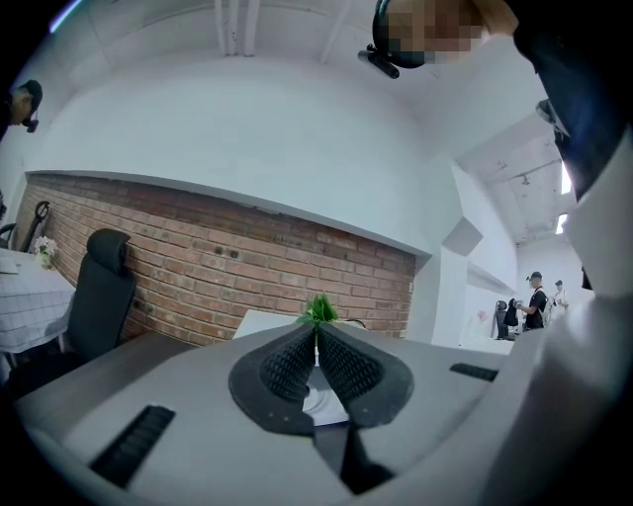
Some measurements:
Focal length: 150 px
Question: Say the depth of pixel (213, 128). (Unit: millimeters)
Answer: 486 mm.

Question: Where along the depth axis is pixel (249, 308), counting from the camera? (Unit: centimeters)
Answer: 57.0 cm.

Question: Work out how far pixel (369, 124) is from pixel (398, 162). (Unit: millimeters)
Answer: 329 mm.

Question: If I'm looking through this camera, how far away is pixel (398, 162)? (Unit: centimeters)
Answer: 78.8 cm.

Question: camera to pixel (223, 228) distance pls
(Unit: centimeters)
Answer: 58.0 cm.

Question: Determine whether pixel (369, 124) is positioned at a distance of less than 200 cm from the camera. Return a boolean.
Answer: True

